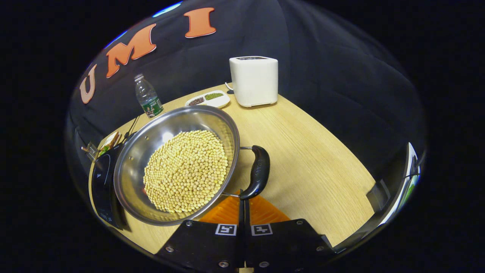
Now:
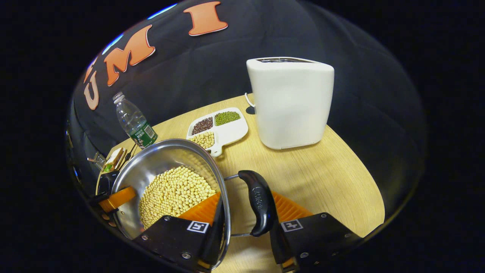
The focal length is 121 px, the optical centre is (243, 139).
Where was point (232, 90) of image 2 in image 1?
[215, 81]
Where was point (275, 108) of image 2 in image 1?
[246, 81]
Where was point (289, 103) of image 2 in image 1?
[253, 79]
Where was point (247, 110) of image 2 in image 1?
[227, 92]
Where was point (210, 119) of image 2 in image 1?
[201, 98]
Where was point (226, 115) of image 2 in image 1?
[212, 94]
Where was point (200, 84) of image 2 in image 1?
[189, 76]
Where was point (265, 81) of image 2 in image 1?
[241, 68]
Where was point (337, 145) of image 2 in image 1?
[289, 105]
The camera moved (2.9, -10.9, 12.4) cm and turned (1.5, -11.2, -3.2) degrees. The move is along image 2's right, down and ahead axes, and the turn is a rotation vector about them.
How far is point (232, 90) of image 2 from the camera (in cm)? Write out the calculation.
Same point in image 1: (215, 81)
Lens distortion: too large to triangulate
Estimated depth ≈ 49.9 cm
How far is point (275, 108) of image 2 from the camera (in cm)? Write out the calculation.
Same point in image 1: (246, 81)
Lens distortion: too large to triangulate
Estimated depth ≈ 14.3 cm
